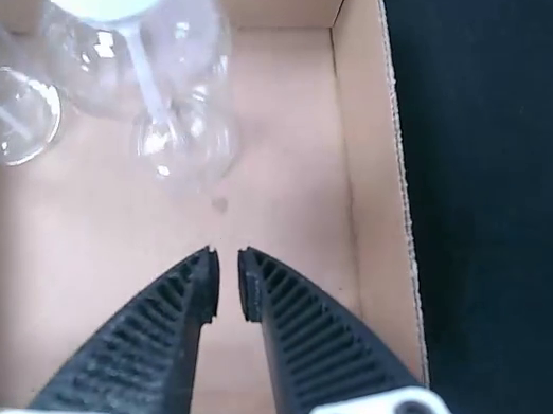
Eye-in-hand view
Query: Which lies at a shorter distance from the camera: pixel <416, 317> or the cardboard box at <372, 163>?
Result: Pixel <416, 317>.
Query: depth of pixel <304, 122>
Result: 19.8cm.
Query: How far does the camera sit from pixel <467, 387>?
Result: 18.2cm.
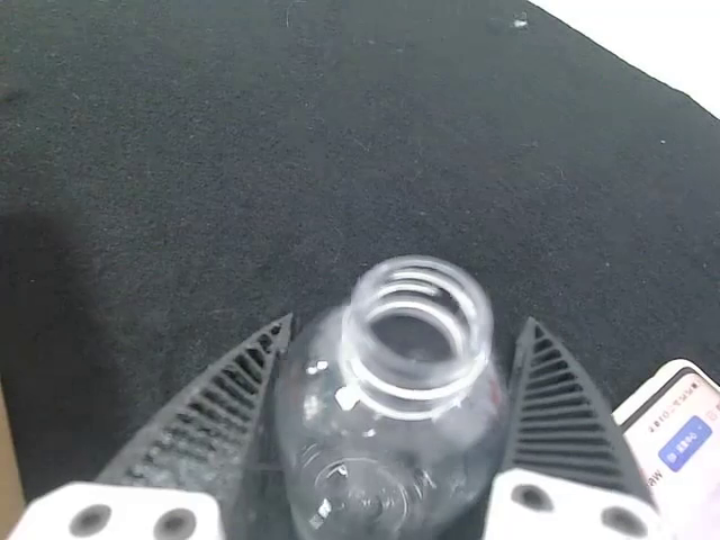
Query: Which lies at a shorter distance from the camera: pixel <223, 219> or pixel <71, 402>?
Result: Pixel <71, 402>.
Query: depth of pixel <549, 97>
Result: 25.9cm.
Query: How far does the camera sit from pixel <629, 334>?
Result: 18.6cm.
